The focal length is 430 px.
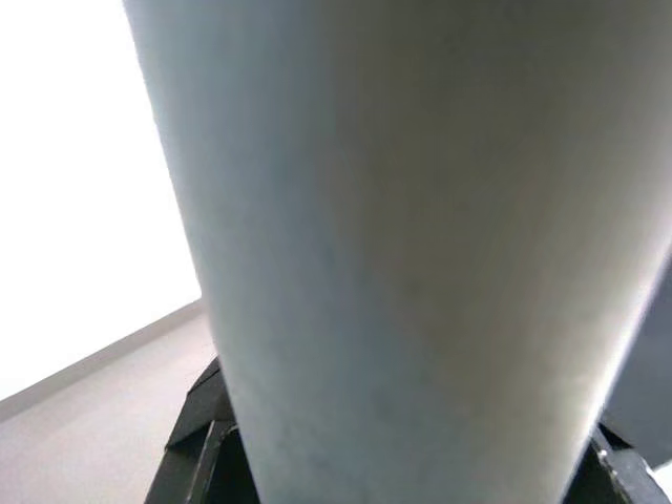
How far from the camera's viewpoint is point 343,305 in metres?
0.043

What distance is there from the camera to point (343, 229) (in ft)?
0.127

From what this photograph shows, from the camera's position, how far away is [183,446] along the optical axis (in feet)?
0.202

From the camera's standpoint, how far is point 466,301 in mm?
40

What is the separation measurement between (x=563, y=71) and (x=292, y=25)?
0.066 ft

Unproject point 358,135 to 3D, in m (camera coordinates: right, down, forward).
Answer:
(0.001, -0.009, 0.034)

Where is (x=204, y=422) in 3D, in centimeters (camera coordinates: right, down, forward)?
(-2.0, 2.6, 6.4)

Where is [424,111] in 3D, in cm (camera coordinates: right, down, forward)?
(0.6, -1.0, 3.2)

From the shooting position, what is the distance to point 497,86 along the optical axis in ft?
0.102

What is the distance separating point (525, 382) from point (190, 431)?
0.047 meters

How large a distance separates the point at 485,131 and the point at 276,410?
44mm

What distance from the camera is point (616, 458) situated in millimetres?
61

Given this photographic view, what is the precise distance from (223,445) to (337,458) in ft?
0.055

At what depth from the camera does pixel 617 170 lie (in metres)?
0.036

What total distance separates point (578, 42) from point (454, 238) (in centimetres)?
1.7

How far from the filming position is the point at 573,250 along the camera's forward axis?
4.0cm

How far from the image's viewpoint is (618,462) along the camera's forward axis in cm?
6.0
